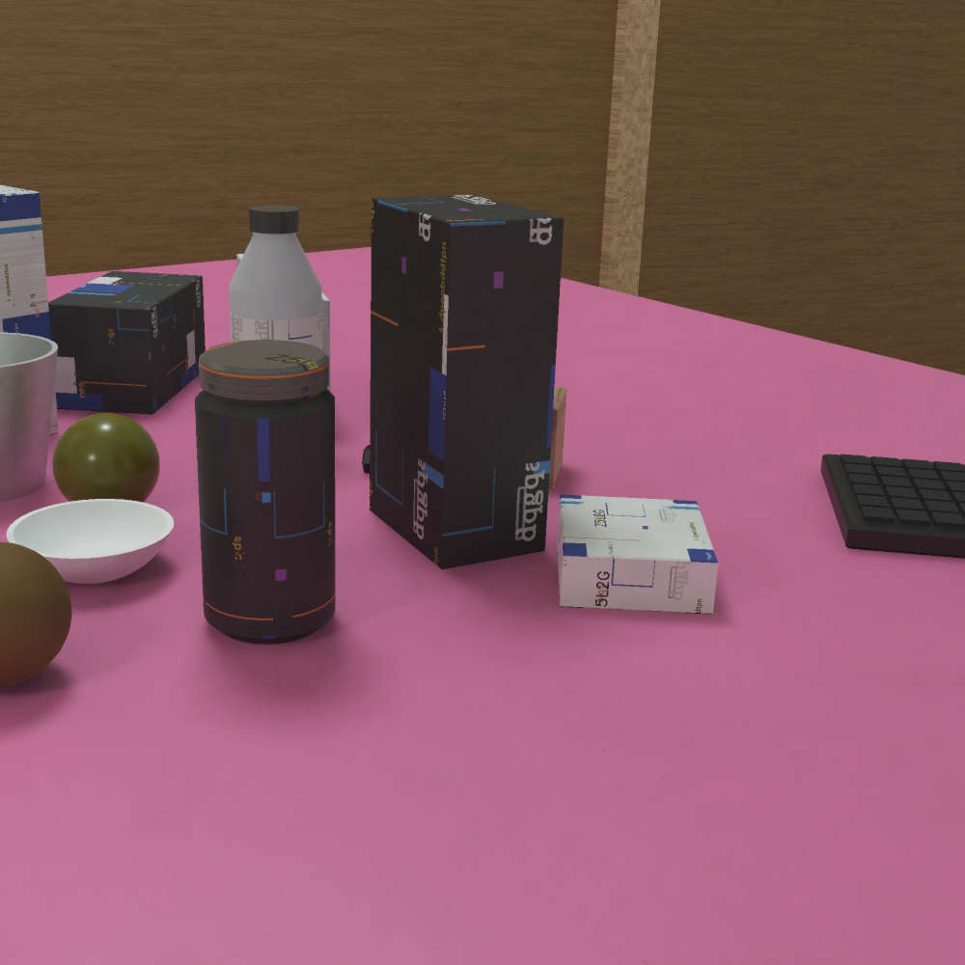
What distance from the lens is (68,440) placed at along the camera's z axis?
2.214ft

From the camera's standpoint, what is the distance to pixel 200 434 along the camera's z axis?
539 mm

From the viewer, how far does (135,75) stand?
283.0cm

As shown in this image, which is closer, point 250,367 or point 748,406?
point 250,367

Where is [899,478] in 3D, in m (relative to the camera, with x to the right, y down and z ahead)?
(0.250, -0.003, 0.759)

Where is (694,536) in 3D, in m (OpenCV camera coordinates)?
(0.105, 0.027, 0.629)

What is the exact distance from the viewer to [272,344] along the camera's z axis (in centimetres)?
56.0

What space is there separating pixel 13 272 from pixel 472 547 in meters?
0.352

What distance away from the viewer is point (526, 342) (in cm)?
62.9

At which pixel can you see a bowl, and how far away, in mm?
(94, 537), 655 mm

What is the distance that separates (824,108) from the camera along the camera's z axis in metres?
3.700

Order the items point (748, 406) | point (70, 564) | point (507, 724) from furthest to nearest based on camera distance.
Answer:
point (748, 406), point (70, 564), point (507, 724)

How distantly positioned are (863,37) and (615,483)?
131.32 inches

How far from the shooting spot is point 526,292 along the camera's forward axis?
2.033 feet

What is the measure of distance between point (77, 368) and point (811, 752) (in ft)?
1.930

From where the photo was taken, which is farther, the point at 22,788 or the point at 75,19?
the point at 75,19

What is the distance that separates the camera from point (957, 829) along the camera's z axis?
0.449 metres

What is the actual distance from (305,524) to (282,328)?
0.247 metres

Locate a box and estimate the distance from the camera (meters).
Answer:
(127, 341), 0.866 meters
